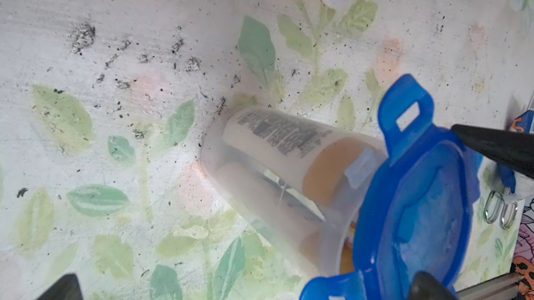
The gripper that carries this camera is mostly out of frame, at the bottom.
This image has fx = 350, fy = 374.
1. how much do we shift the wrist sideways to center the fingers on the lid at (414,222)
Right 69 millimetres
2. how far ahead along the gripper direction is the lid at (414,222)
45 millimetres
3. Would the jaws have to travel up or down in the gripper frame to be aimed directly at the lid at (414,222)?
Down
